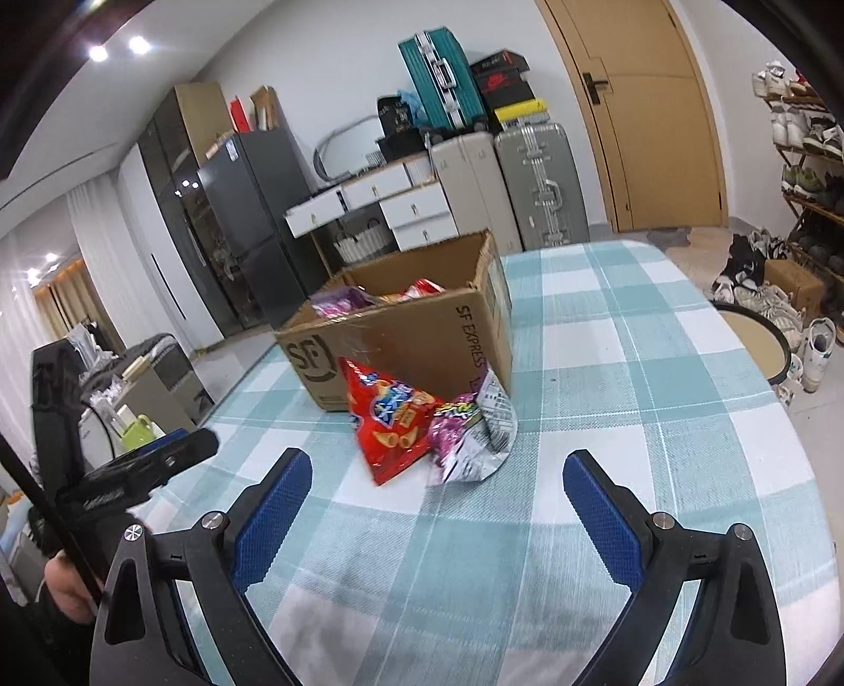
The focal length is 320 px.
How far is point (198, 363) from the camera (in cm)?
270.8
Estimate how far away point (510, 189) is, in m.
1.355
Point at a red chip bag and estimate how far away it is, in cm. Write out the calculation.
Position in the image: (391, 413)
Endpoints: (354, 423), (438, 399)
Apparent size = sqrt((438 - 354)^2 + (423 - 399)^2) = 87 px
True size ≈ 6.3 cm
Depth = focal length * true size / apparent size = 320 * 6.3 / 87 = 23.2 cm
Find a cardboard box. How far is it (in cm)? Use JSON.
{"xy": [435, 344], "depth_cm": 22.4}
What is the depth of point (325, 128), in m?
1.667
